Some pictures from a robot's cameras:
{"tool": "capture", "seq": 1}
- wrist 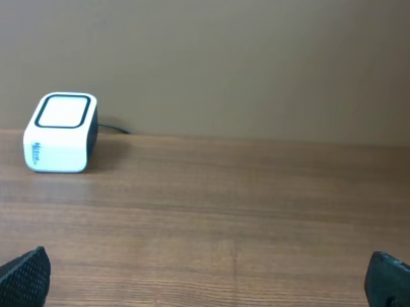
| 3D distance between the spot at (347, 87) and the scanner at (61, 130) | 497 millimetres. |
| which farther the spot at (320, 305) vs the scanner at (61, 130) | The scanner at (61, 130). |
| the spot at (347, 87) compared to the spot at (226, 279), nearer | The spot at (226, 279). |
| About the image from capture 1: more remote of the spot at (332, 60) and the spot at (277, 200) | The spot at (332, 60). |
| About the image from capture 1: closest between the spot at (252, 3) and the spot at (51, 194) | The spot at (51, 194). |
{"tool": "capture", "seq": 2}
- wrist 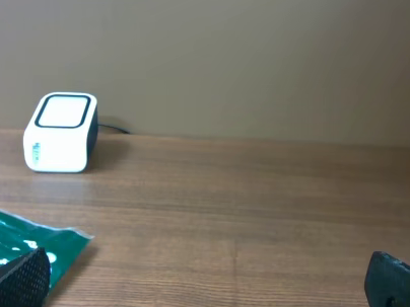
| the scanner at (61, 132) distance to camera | 471 millimetres. |
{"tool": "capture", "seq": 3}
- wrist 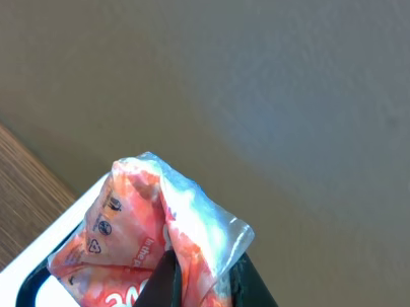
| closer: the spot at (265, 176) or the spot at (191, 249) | The spot at (191, 249). |
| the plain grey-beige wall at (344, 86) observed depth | 196 millimetres. |
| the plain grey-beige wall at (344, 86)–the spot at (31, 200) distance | 217 millimetres. |
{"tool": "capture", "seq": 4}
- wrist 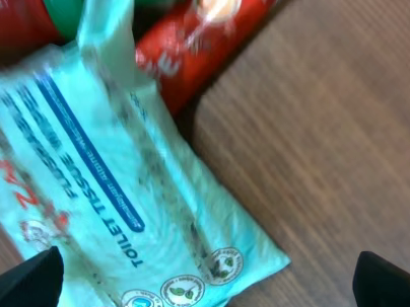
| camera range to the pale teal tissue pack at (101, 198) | 92 millimetres. |
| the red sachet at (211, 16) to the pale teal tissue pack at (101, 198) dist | 72 millimetres. |
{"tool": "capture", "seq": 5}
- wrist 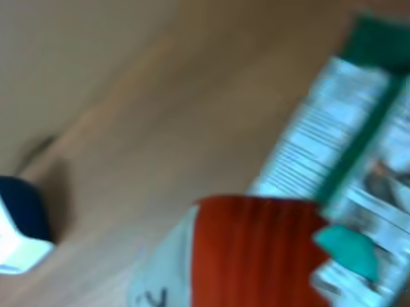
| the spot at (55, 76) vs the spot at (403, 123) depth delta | 199 millimetres. |
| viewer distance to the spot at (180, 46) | 386 millimetres. |
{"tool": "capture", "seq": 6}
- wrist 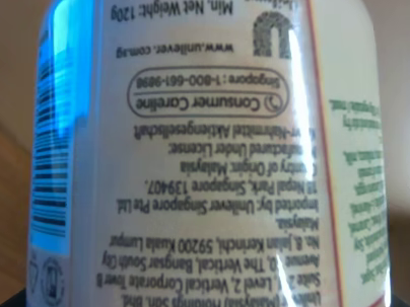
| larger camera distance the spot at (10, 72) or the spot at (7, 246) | The spot at (7, 246). |
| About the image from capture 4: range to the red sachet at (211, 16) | 115 millimetres. |
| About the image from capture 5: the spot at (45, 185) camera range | 488 millimetres. |
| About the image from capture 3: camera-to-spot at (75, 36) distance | 220 millimetres. |
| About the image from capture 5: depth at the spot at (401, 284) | 188 millimetres. |
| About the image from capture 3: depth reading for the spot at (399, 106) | 193 millimetres. |
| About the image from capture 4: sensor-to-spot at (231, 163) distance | 131 millimetres. |
